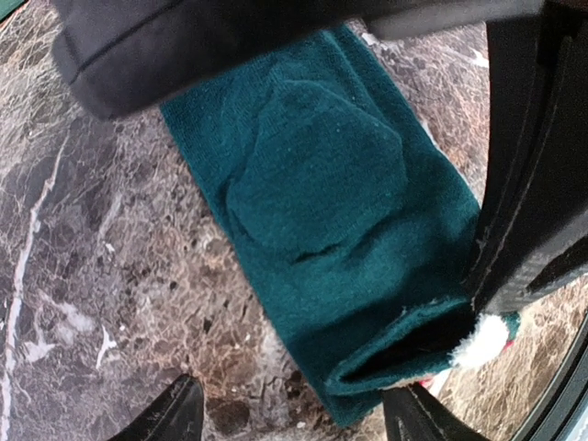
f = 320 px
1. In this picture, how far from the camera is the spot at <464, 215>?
Maybe 96 mm.
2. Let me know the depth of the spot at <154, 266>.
Looks like 99 mm.
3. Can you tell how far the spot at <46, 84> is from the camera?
That's 99 mm.
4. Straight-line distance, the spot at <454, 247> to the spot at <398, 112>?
I'd say 50 mm.
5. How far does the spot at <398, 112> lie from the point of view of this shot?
The camera is 99 mm from the spot at <398, 112>.
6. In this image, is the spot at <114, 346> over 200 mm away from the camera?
nope
